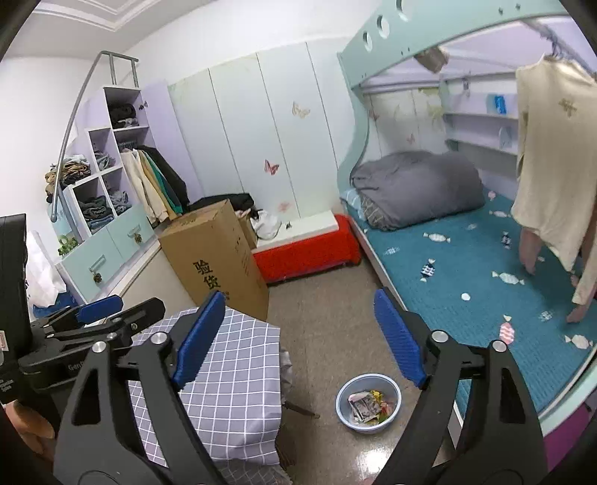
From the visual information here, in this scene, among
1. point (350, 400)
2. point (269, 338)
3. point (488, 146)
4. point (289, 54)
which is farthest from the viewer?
point (289, 54)

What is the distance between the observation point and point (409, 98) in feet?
5.104

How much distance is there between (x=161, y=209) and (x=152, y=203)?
0.078 metres

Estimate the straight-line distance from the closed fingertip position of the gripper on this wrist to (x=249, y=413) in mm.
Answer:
413

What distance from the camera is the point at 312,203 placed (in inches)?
76.48

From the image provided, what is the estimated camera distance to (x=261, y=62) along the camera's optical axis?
4.658 feet

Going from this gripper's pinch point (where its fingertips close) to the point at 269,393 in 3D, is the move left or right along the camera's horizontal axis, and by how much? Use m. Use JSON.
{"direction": "left", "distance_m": 0.066}

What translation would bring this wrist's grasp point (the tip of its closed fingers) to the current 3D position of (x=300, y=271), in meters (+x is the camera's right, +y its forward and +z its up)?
(-0.004, 1.640, -0.285)

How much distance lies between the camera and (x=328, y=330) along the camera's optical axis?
1321 millimetres

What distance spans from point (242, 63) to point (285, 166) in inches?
36.84

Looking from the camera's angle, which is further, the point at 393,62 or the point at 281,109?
the point at 281,109

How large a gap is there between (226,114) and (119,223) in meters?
1.130

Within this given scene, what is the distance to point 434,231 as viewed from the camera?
3.862ft

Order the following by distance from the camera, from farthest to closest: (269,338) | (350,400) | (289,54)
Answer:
1. (289,54)
2. (350,400)
3. (269,338)

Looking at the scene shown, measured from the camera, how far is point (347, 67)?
1.336 metres

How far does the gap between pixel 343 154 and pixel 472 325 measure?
1.537 meters

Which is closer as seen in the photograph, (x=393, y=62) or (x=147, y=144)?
(x=393, y=62)

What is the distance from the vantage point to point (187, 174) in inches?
66.20

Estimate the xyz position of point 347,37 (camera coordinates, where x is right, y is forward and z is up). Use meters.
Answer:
(0.378, 1.342, 1.548)

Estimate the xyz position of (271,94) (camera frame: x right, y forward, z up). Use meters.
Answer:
(-0.223, 1.544, 1.035)

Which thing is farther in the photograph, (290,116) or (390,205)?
(290,116)

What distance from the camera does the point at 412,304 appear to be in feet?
2.651

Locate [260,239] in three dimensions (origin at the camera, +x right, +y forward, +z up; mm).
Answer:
(-319, 1806, -74)

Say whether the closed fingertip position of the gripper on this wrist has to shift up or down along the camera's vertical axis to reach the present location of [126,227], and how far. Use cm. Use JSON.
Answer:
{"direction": "up", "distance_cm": 5.1}

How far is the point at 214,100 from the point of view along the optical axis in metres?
1.520

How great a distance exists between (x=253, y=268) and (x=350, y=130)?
1296 millimetres

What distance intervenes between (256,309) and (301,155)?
3.960 feet
